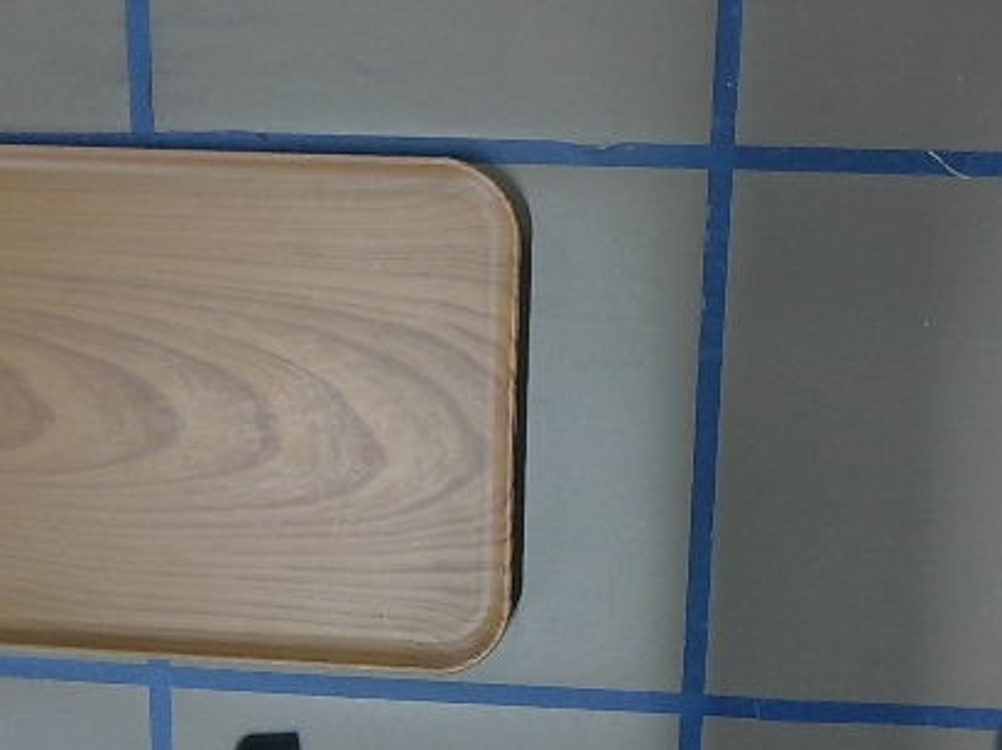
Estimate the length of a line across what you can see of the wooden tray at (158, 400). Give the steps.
Physical span ~ 22.2 cm
Edge pixels: (149, 651), (166, 154)
Apparent span = sqrt((166 - 149)**2 + (651 - 154)**2) = 497 px
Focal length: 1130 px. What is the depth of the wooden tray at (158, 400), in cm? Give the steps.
Depth = focal length * physical span / apparent span = 1130 * 22.2 / 497 = 50.5 cm
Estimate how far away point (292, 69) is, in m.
0.47
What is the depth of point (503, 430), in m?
0.48
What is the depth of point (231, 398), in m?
0.49
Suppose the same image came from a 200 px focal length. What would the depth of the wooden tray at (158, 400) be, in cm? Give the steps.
Depth = focal length * physical span / apparent span = 200 * 22.2 / 497 = 8.9 cm
